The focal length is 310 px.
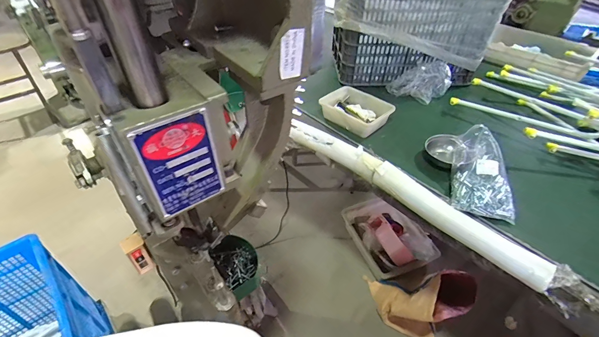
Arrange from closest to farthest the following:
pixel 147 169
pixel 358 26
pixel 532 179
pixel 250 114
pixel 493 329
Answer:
pixel 147 169 → pixel 250 114 → pixel 532 179 → pixel 358 26 → pixel 493 329

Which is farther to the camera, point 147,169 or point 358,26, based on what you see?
point 358,26

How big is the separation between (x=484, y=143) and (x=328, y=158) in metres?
0.49

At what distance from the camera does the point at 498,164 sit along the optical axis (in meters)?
0.88

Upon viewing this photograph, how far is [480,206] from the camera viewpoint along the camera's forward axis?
842mm

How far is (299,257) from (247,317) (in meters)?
0.54

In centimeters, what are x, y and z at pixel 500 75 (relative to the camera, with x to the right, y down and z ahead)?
(92.9, -42.7, 142.0)

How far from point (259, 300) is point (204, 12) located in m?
1.07

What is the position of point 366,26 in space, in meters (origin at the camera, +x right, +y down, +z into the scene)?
(0.269, -0.568, 1.233)

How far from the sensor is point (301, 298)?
166.5 cm

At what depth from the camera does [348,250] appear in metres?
1.78

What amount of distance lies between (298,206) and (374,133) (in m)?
0.99

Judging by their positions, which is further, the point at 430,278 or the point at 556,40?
the point at 556,40

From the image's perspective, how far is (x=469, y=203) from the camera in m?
0.85

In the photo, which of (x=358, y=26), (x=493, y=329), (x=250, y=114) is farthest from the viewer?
(x=493, y=329)

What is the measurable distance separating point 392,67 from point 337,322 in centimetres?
129.1

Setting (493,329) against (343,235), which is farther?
(343,235)

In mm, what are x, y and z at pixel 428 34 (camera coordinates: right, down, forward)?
(545, -566, 1302)

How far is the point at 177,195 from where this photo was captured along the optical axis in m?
0.32

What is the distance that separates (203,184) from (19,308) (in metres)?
1.34

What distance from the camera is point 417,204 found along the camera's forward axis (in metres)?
0.90

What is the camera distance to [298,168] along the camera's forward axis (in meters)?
2.37

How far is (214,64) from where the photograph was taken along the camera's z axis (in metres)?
0.35
